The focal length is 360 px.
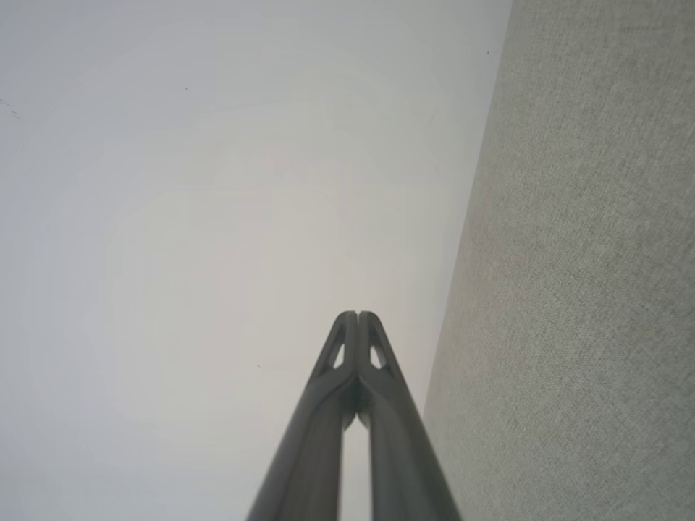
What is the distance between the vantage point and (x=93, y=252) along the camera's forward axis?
54.5 centimetres

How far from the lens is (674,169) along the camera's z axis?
133 millimetres

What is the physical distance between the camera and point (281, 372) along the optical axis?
665 mm

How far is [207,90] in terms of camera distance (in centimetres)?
47.1

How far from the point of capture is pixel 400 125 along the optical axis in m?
0.51

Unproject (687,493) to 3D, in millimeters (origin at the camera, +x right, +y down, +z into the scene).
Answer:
(125, 86, 124)

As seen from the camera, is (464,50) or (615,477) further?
(464,50)

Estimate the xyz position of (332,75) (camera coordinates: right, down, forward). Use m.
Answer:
(-0.020, -0.249, 0.482)

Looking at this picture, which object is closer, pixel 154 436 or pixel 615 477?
pixel 615 477

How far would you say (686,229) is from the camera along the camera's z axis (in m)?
0.13

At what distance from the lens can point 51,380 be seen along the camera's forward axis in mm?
633

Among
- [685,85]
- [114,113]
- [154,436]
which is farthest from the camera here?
[154,436]

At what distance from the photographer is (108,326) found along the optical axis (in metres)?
0.60

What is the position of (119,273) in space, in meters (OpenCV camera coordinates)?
(-0.356, 0.020, 0.563)

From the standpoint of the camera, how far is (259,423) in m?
0.73

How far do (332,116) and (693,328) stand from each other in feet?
1.52

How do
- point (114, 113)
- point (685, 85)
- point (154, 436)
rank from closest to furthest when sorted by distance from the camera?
point (685, 85)
point (114, 113)
point (154, 436)

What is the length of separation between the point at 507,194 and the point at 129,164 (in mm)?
488

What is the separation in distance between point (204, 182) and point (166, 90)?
0.409ft

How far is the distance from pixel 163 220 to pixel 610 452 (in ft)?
1.85

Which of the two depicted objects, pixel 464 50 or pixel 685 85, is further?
pixel 464 50

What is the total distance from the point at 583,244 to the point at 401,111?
384 millimetres

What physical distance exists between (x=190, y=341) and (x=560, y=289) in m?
0.59
